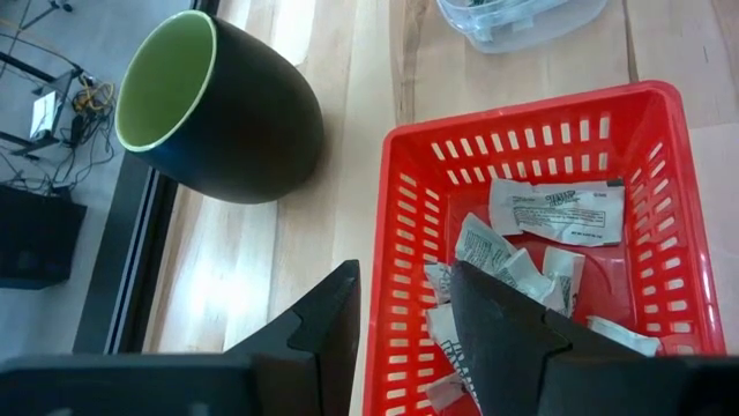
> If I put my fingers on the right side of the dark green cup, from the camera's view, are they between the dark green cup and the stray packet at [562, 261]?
yes
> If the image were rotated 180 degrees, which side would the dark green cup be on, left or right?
right
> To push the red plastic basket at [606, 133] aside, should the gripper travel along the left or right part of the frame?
right
